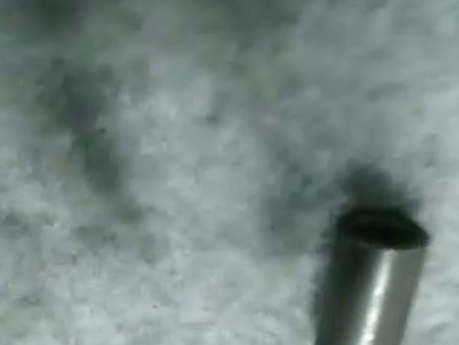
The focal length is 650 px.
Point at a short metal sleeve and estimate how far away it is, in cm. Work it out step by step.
Location: (367, 299)
Endpoints: (320, 285), (410, 309)
Apparent size = sqrt((410 - 320)**2 + (309 - 285)**2) = 93 px
Actual size ~ 1.9 cm
Depth = focal length * actual size / apparent size = 650 * 1.9 / 93 = 13.3 cm
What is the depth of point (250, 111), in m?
0.13
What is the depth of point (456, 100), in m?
0.12
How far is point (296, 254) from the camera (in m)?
0.14
